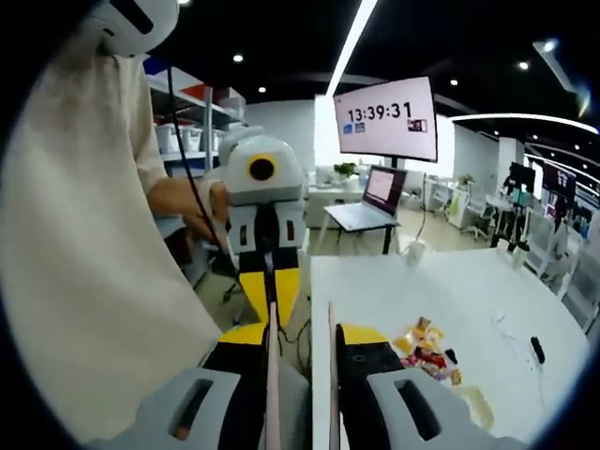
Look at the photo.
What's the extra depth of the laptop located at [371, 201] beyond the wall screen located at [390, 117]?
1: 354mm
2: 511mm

1: 354mm

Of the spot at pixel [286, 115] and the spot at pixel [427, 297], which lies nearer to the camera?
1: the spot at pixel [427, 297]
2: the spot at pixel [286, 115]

1: the spot at pixel [427, 297]

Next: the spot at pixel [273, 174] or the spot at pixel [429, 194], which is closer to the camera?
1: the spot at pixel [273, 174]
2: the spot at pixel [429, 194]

1: the spot at pixel [273, 174]

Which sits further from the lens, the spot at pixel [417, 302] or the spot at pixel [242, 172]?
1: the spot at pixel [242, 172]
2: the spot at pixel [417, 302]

2: the spot at pixel [417, 302]

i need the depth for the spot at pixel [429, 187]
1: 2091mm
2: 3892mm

2: 3892mm

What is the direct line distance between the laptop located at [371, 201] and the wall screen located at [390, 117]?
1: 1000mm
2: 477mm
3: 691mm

2: 477mm

